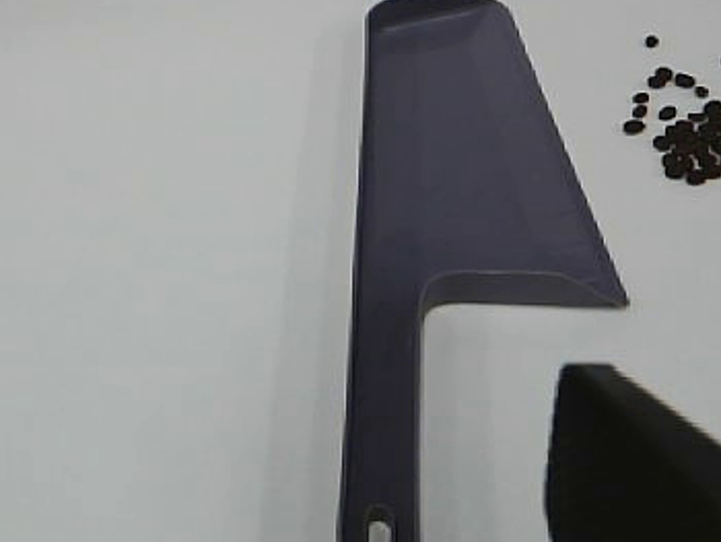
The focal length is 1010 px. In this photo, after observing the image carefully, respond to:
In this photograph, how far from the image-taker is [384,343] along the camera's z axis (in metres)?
0.425

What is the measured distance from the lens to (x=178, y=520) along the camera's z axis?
0.383 metres

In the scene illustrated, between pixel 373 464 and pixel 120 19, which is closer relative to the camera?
pixel 373 464

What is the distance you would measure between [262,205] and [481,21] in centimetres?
16.8

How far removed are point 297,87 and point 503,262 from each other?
0.151m

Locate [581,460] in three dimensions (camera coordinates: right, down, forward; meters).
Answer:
(0.024, 0.020, 0.116)

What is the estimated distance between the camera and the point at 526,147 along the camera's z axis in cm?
49.3

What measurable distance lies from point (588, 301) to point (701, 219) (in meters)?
0.072

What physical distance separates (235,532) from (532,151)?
0.227 meters

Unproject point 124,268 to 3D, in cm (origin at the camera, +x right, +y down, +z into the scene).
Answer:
(-10.6, -0.1, 45.4)

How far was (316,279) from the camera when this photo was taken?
1.477 ft

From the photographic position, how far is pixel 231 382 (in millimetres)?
419

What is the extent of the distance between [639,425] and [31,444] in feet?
1.113

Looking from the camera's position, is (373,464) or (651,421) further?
(373,464)

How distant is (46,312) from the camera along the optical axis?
1.441 feet

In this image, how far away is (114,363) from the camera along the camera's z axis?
0.424 metres

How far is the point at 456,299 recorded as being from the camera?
44.2cm

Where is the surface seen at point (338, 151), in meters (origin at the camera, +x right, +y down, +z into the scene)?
(-0.010, -0.059, 0.497)

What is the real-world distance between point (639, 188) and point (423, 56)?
128 mm

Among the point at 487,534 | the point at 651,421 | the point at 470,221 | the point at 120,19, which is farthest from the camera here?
the point at 120,19

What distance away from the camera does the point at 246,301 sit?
443 mm

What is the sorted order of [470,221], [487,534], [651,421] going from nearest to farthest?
[651,421], [487,534], [470,221]

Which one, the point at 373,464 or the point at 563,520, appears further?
the point at 373,464
